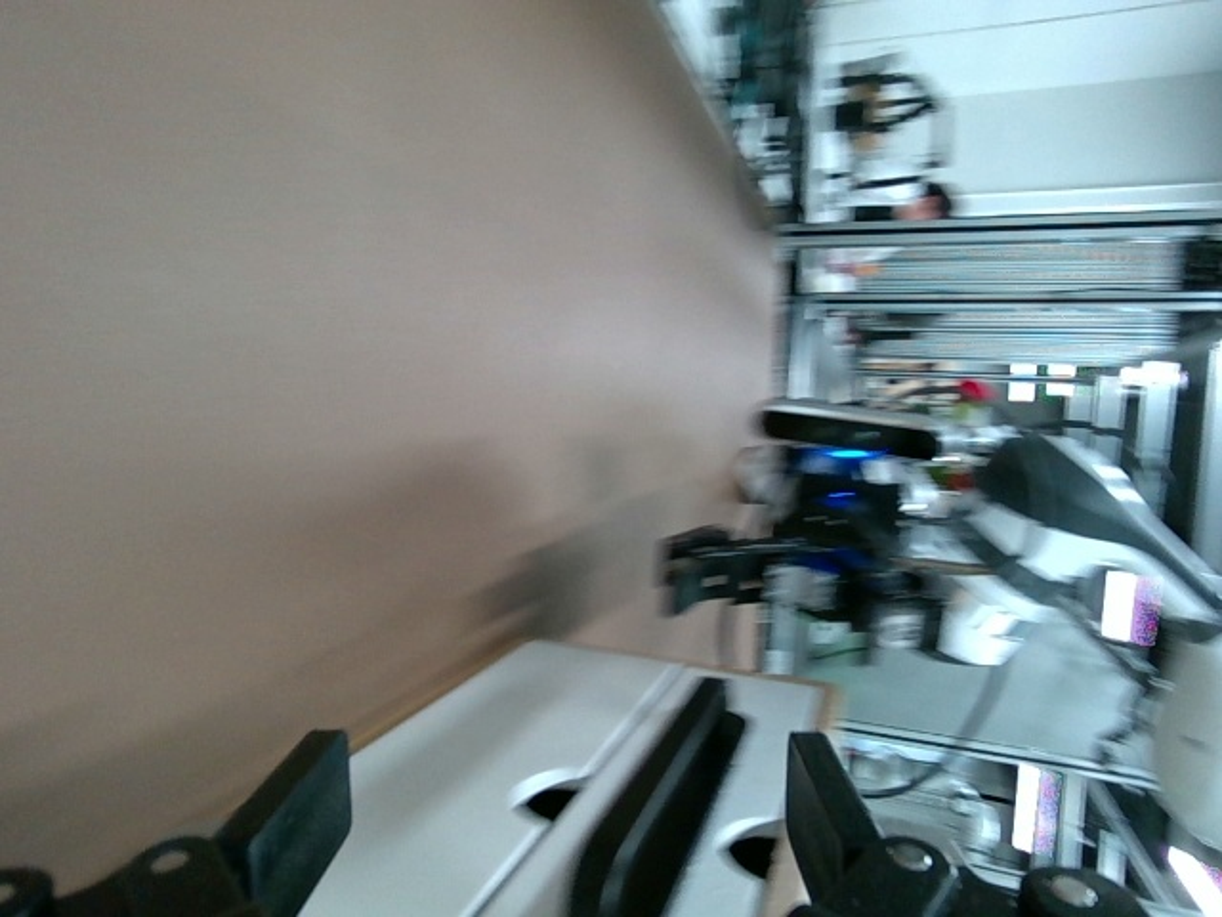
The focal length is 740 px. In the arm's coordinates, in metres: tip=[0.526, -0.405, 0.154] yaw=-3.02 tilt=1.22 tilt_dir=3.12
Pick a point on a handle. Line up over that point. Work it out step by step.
Handle: pixel (657, 805)
Where the gripper would land: (78, 644)
Gap right in the image ≈ 0.088 m
Gap up in the image ≈ -0.081 m
Image right, in the arm's axes = (cos(yaw), sin(yaw)) = (cos(-3.02), sin(-3.02)) = (-0.993, -0.121)
Image up, in the arm's axes = (-sin(yaw), cos(yaw)) = (0.121, -0.993)
Move = gap right · image right + gap up · image up = 0.088 · (-0.993, -0.121) + (-0.081) · (0.121, -0.993) = (-0.097, 0.070) m
Goal = tip + move = (0.526, -0.405) + (-0.097, 0.070) = (0.429, -0.335) m
Length of the move = √((-0.097)² + 0.070²) = 0.120 m
Lined up before moving (within 0.02 m)? 0.120 ≥ 0.02, so no
